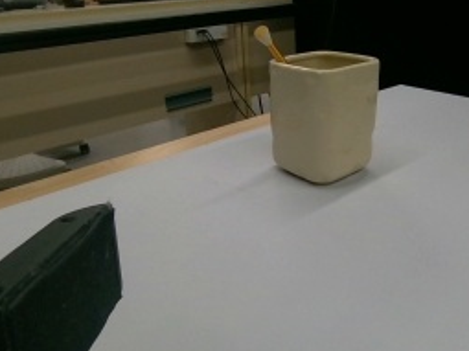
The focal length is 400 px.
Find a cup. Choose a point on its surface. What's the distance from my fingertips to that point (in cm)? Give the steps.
Where the fingertips would meet: pixel (295, 221), depth ≈ 11.4 cm
Cup: pixel (324, 83), depth ≈ 32.8 cm
Forward = object depth − fingertip depth = 32.8 − 11.4 = 21.4 cm
Right of the fingertips ≈ 4.2 cm
Down from the fingertips ≈ -9.9 cm
Distance = √(forward² + right² + down²) = √(21.4² + 4.2² + (-9.9)²) = 24.0 cm
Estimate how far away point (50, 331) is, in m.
0.07
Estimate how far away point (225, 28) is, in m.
1.53
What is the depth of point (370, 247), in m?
0.29
